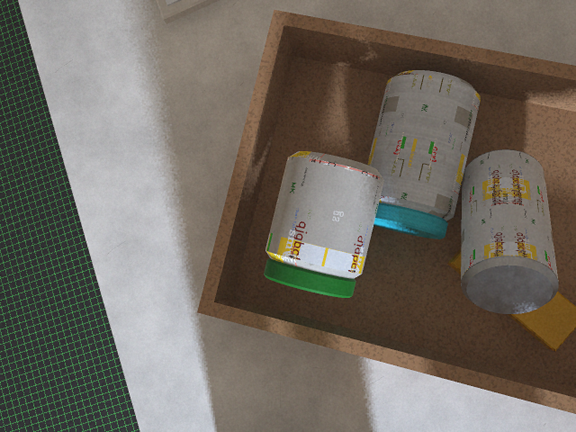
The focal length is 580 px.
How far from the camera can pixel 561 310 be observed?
0.486m

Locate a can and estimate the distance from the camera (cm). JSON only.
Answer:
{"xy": [507, 234], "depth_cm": 41.3}

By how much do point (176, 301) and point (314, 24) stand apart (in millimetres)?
280

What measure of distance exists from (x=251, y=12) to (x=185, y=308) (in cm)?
29.4

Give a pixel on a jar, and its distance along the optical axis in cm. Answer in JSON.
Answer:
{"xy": [322, 223], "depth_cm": 41.6}

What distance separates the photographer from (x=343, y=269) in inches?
16.56

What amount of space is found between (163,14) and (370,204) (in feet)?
0.970

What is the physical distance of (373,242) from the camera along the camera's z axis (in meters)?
0.534

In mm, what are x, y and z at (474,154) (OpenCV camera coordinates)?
(169, -56, 530)

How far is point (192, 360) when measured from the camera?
0.548 metres

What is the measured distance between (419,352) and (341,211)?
148 millimetres

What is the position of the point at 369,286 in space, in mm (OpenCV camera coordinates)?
(74, 64, 531)

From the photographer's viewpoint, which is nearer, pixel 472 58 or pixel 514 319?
pixel 472 58

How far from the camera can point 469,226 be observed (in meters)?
0.444

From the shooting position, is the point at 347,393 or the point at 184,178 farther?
the point at 184,178

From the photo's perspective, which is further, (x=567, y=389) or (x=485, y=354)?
(x=485, y=354)

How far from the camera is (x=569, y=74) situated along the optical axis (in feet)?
1.496

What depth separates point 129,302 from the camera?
0.561m

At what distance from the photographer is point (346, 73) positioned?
552 millimetres
